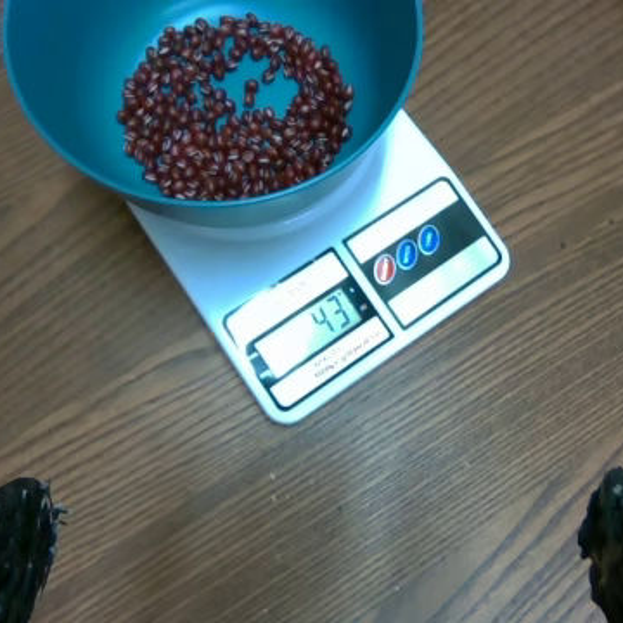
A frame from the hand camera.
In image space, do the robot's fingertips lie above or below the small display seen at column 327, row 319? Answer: Below.
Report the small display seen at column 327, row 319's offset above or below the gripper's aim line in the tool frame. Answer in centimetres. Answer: Down by 5.5 centimetres.
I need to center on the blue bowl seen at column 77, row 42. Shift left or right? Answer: Left.
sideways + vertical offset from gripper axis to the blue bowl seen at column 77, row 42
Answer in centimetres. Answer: Left by 11.4 centimetres / up by 7.1 centimetres.
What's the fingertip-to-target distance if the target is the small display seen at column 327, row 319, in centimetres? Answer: 18.9 centimetres.
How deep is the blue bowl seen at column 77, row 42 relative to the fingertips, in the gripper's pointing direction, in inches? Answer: 8.3 inches.
